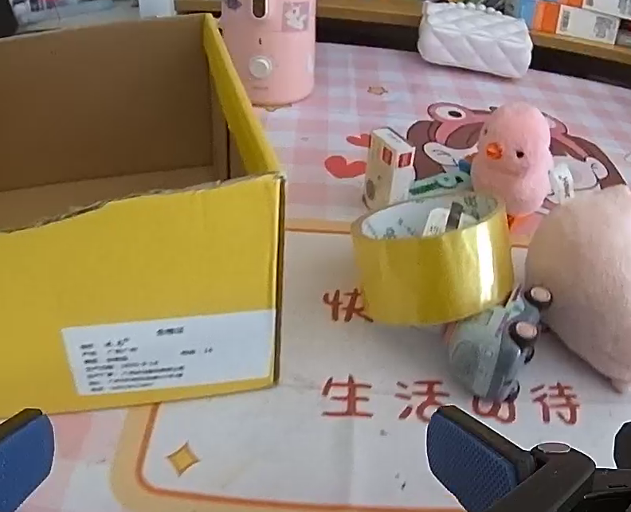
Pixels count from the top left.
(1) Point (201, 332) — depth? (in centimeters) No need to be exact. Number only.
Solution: 24
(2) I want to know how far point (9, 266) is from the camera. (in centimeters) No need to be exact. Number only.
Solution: 19
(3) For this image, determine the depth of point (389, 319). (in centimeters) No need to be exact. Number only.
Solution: 28
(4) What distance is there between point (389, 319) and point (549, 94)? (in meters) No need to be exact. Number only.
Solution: 0.43
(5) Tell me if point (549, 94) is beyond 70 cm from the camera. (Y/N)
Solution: N.
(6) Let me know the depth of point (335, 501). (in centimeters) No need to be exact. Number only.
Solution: 23
